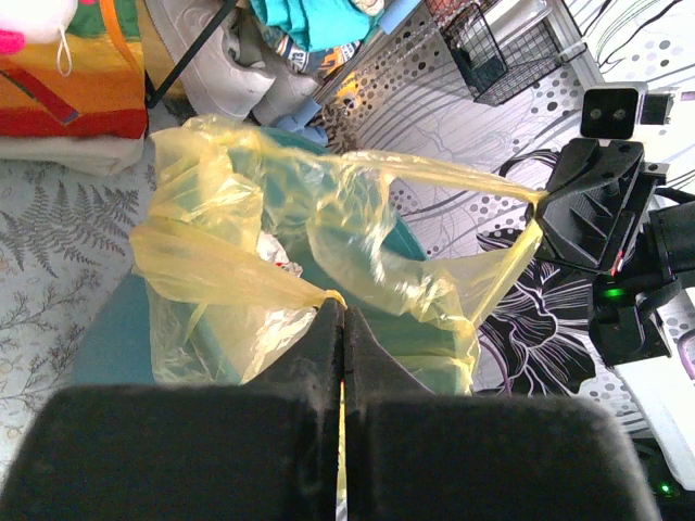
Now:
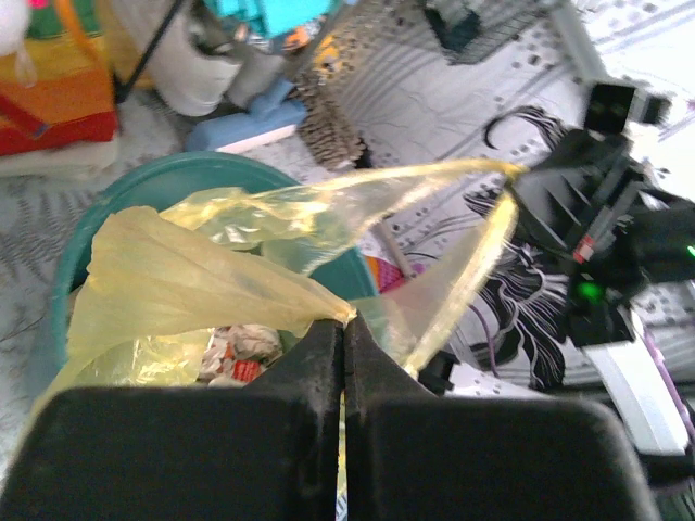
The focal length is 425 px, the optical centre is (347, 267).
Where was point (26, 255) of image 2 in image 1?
[36, 243]
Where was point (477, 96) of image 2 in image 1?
[494, 138]
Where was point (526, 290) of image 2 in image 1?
[537, 334]
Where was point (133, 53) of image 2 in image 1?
[169, 63]
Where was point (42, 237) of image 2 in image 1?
[56, 226]
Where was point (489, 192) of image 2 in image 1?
[502, 232]
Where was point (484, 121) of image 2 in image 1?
[500, 162]
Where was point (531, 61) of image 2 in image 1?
[549, 107]
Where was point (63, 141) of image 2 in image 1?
[91, 132]
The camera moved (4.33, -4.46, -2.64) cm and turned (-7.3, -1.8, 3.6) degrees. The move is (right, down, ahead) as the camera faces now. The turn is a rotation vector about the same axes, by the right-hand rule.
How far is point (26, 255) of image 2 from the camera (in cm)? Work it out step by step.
Same point in image 1: (36, 243)
Lens distortion: small
With the camera's turn undone = (36, 243) rotated by (7.3, 1.8, -3.6) degrees = (50, 208)
Shift in y = 208 − 255 = -47 px
Pixels from centre = 208 − 267 = -59 px
Depth = (focal length × move down − pixels from centre × move ahead) / shift = (425 × (-4.46) − (-59) × (-2.64)) / (-47) = (-1895.5 − 155.76) / (-47) = -2051.26 / (-47) = 43.6 cm
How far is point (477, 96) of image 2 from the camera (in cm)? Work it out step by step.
Same point in image 1: (494, 138)
Lens distortion: small
With the camera's turn undone = (494, 138) rotated by (7.3, 1.8, -3.6) degrees = (506, 64)
Shift in y = 64 − 96 = -32 px
Pixels from centre = 64 − 267 = -203 px
Depth = (focal length × move down − pixels from centre × move ahead) / shift = (425 × (-4.46) − (-203) × (-2.64)) / (-32) = (-1895.5 − 535.92) / (-32) = -2431.42 / (-32) = 76.0 cm
